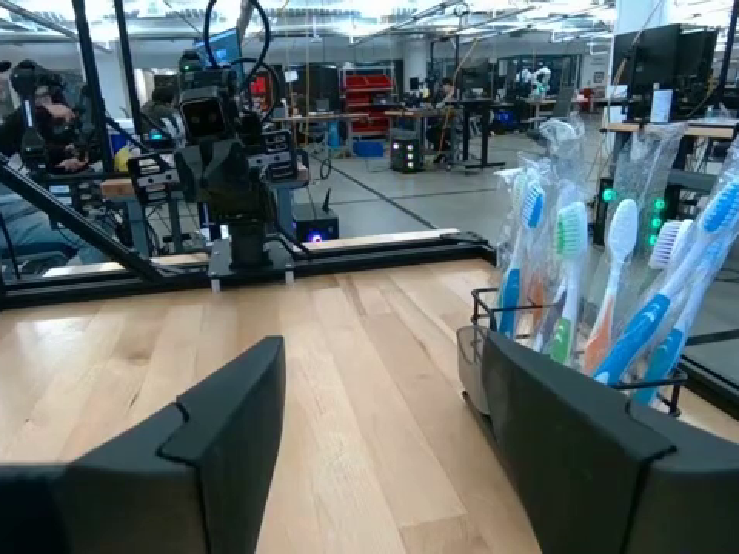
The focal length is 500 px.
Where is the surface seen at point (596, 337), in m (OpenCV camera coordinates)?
(0.124, 0.033, 0.279)

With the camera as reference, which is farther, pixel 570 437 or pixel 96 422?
pixel 96 422

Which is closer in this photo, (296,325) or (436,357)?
(436,357)

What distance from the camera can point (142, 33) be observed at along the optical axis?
4243 millimetres

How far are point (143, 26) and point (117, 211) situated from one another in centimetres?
314.1

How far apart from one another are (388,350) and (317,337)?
0.278 feet

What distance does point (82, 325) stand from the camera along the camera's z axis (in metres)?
0.611

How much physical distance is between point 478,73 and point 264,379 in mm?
5626

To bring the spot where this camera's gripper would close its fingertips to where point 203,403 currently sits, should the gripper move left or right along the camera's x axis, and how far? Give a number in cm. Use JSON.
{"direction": "left", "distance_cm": 2.9}

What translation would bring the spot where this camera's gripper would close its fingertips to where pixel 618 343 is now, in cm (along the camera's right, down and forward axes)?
(12.2, 1.7, 15.1)

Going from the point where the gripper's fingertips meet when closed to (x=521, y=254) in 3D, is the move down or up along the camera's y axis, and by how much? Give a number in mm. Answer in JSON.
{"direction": "up", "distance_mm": 33}

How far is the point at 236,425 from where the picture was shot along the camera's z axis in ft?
0.226

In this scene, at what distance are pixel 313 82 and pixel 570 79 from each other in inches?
103.08

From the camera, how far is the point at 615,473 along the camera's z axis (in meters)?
0.066

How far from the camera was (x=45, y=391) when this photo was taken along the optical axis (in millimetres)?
464

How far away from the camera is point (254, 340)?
21.89 inches

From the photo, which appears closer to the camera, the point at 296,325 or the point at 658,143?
the point at 658,143

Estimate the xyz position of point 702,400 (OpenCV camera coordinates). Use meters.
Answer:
(0.277, 0.103, 0.429)

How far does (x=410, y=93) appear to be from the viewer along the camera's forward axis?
524.0 centimetres

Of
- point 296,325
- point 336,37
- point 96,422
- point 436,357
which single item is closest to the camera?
point 96,422

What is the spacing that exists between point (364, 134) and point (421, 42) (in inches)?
42.90

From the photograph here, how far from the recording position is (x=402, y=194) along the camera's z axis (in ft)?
15.533

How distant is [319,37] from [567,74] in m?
2.486

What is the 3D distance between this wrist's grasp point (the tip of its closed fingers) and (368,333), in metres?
0.463

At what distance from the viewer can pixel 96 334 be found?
0.580m

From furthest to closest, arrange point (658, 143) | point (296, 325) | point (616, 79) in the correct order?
point (616, 79) > point (296, 325) > point (658, 143)

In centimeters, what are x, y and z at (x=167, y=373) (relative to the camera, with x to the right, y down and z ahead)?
(-20.4, 9.7, 49.3)
